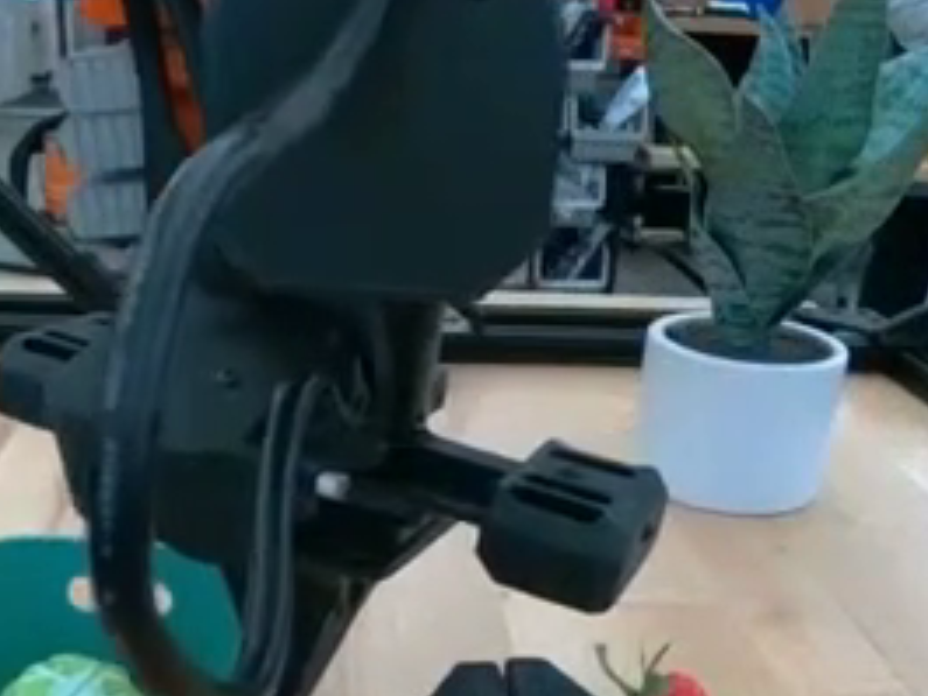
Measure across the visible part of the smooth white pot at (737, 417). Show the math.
Real size: about 9.2 cm
Edge pixels: (641, 404), (832, 426)
Apparent size = sqrt((832 - 641)^2 + (426 - 404)^2) = 192 px
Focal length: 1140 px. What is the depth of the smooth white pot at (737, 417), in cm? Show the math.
Depth = focal length * real size / apparent size = 1140 * 9.2 / 192 = 54.6 cm
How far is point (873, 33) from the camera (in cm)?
48.6
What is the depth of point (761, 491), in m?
0.551
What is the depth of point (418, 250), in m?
0.190
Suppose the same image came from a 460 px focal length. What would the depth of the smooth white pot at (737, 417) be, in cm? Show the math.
Depth = focal length * real size / apparent size = 460 * 9.2 / 192 = 22.0 cm
